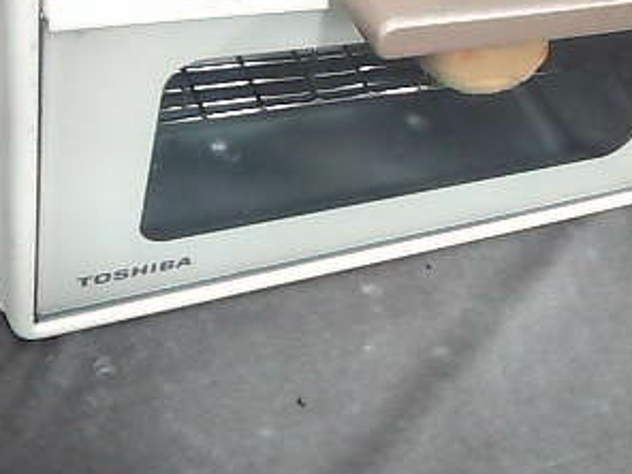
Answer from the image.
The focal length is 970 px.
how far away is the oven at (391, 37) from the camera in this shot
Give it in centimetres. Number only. 25.2
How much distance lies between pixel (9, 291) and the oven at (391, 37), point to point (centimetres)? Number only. 16.5
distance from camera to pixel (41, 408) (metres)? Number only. 0.371
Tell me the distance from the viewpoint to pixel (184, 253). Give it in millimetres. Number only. 357
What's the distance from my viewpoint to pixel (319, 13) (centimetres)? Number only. 27.6
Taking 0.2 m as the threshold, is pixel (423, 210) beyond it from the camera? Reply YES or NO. YES
